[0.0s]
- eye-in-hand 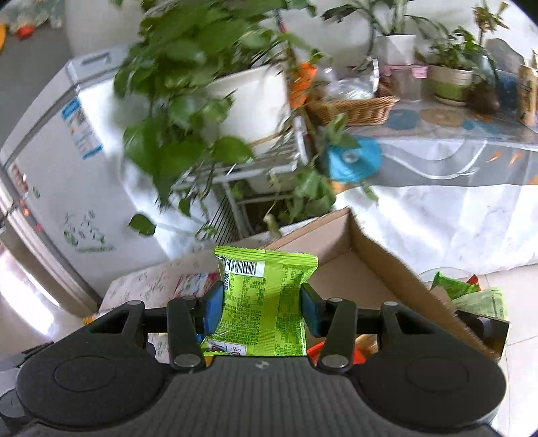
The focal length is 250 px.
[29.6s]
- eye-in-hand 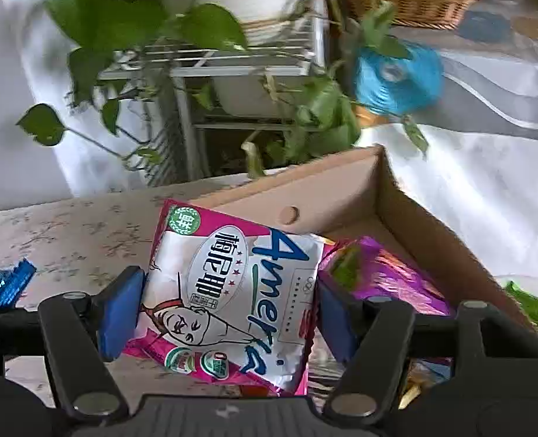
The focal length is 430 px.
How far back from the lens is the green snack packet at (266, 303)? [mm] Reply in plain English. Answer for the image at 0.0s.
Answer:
The z-distance from the camera to the green snack packet at (266, 303) is 128 mm.
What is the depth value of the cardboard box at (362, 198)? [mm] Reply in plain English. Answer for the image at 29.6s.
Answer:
The distance between the lens and the cardboard box at (362, 198) is 409 mm.
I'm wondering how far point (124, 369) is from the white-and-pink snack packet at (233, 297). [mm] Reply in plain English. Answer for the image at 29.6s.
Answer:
The actual distance between the white-and-pink snack packet at (233, 297) and point (124, 369) is close to 245 mm.
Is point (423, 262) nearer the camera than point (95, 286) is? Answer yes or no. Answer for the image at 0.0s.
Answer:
yes
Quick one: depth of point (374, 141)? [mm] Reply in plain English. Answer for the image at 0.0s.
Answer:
The picture puts point (374, 141) at a depth of 390 mm.
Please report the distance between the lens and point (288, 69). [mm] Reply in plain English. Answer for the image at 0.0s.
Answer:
The picture puts point (288, 69) at a depth of 386 mm.
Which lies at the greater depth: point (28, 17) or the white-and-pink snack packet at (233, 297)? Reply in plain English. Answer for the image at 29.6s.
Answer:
From the camera's viewpoint, the farther of point (28, 17) and the white-and-pink snack packet at (233, 297) is point (28, 17).
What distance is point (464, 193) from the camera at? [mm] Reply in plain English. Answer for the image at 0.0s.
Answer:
Point (464, 193) is at a depth of 391 mm.
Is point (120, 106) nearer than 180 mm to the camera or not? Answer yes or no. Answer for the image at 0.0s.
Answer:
no
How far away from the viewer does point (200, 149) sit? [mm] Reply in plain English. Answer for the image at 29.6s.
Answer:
The camera is separated from point (200, 149) by 773 mm.
